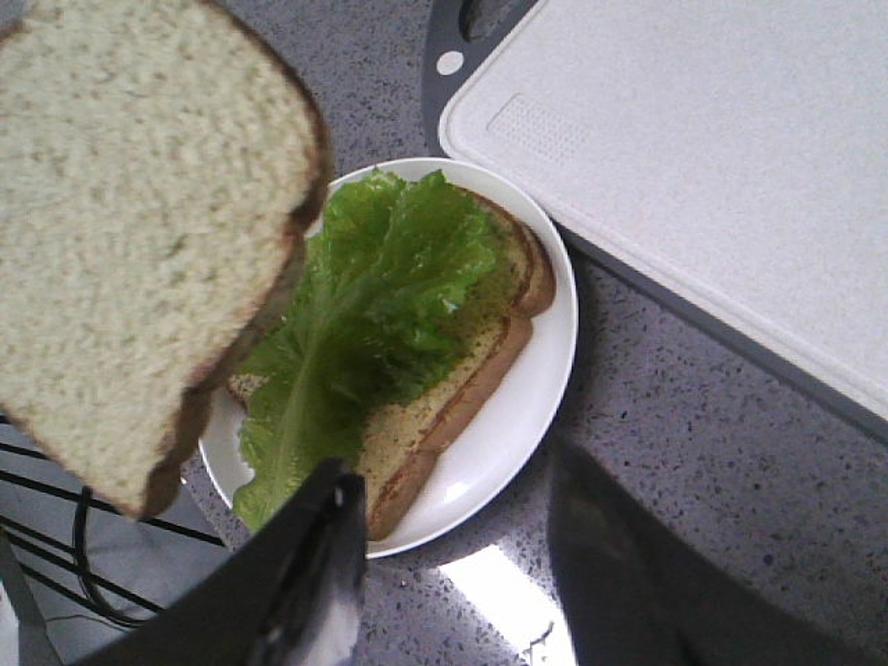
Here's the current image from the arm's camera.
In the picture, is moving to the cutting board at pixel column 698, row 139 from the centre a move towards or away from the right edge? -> Towards.
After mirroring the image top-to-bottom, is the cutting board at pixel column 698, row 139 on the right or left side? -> Right.
